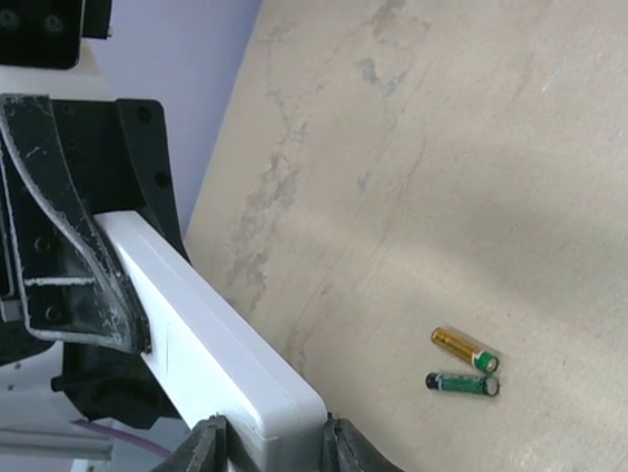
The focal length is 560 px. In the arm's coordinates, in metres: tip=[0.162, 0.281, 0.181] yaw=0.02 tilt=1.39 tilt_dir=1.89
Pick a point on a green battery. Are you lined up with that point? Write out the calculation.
Green battery: pixel (473, 384)
Where the gripper would land if it went straight down: (627, 465)
Gap right in the image ≈ -0.062 m
Gap up in the image ≈ 0.048 m
Image right, in the arm's axes = (cos(yaw), sin(yaw)) = (cos(0.02), sin(0.02)) = (1.000, 0.020)
Image up, in the arm's axes = (-sin(yaw), cos(yaw)) = (-0.020, 1.000)
Move = gap right × image right + gap up × image up = -0.062 × (1.000, 0.020) + 0.048 × (-0.020, 1.000) = (-0.063, 0.047) m
New position = tip + move = (0.162, 0.281) + (-0.063, 0.047) = (0.099, 0.328) m
Distance to move = √((-0.063)² + 0.047²) = 0.079 m
Lined up (within 0.02 m)? 0.079 ≥ 0.02, so no
